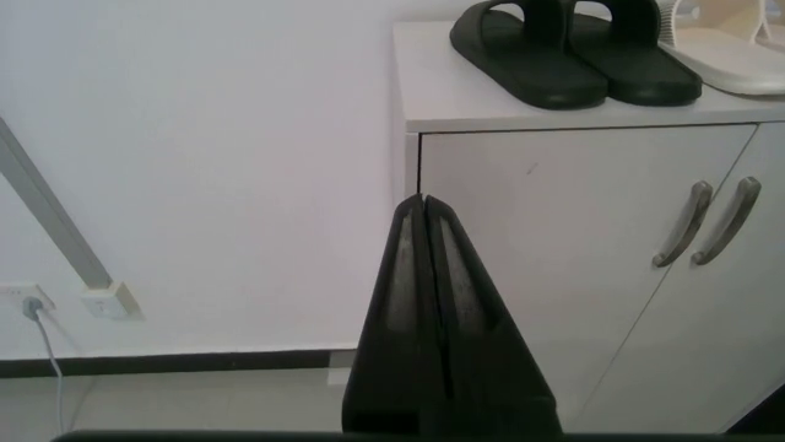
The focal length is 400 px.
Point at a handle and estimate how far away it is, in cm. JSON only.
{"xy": [748, 190], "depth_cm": 28.6}
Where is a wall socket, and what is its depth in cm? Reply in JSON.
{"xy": [17, 290], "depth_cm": 66.4}
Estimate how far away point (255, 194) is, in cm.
57.1
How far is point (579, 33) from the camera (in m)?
0.336
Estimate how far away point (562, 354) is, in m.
0.424
